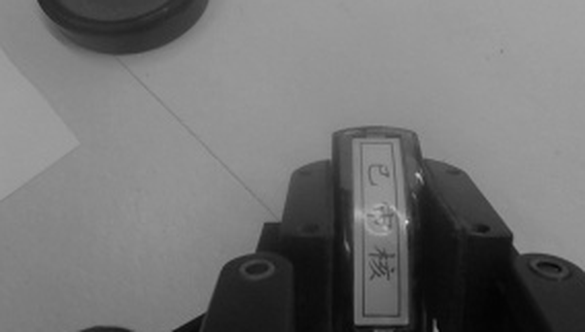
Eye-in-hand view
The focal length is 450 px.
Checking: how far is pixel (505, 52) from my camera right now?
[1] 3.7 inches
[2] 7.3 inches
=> 2
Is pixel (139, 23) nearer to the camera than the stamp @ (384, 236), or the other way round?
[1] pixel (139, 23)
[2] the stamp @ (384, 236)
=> 2
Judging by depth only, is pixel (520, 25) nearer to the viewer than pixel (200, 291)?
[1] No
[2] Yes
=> 1
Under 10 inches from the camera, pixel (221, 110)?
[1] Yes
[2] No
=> 1
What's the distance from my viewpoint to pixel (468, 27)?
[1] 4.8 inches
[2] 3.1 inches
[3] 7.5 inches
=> 3
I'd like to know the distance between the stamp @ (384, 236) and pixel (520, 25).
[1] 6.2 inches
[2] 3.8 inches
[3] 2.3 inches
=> 1
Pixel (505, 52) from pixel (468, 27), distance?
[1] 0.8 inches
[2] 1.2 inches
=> 1
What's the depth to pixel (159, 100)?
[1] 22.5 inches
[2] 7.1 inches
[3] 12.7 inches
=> 2
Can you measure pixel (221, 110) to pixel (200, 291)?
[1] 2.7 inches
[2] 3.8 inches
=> 1
